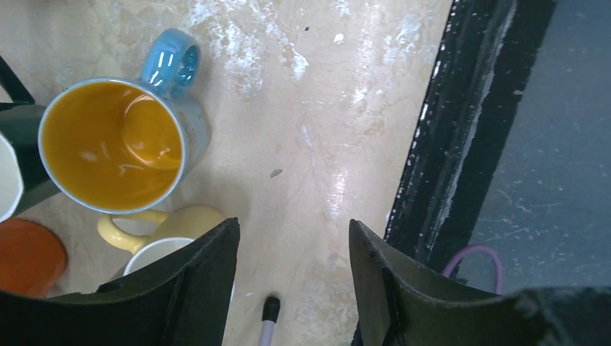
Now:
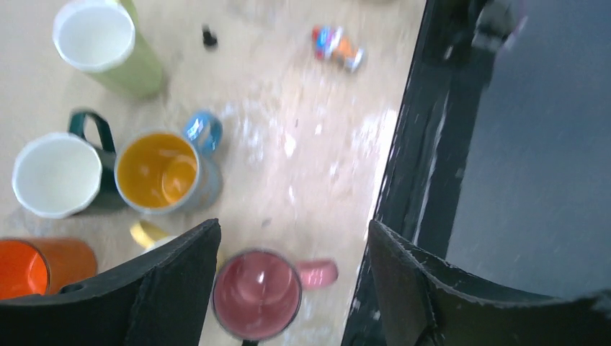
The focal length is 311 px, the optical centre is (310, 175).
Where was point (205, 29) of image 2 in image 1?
out of view
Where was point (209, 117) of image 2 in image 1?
[177, 39]
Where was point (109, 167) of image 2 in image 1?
[29, 142]
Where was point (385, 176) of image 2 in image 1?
[426, 103]
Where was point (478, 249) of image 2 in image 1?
[522, 182]
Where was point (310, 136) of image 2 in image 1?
[327, 47]
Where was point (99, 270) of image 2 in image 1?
[69, 251]
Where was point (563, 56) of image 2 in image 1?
out of view
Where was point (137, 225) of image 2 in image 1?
[106, 222]
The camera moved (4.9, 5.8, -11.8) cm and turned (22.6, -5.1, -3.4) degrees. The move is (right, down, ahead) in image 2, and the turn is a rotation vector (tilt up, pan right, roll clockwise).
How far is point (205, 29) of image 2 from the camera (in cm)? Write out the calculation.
Same point in image 1: out of view, so can't triangulate
Depth ≈ 43.6 cm
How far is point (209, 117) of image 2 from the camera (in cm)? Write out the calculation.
Same point in image 1: (177, 39)
Lens distortion: small
Corrected for the turn = (177, 39) rotated by (-22.6, 5.1, 3.4) degrees = (222, 166)
Disparity in y = 166 - 117 = 49 px
Pixels from centre = 166 - 175 = -9 px
Depth = (focal length · move down - pixels from centre · move ahead) / disparity = (311 · 5.8 - (-9) · (-11.8)) / 49 = (1803.8 - 106.2) / 49 = 1697.6 / 49 = 34.6 cm
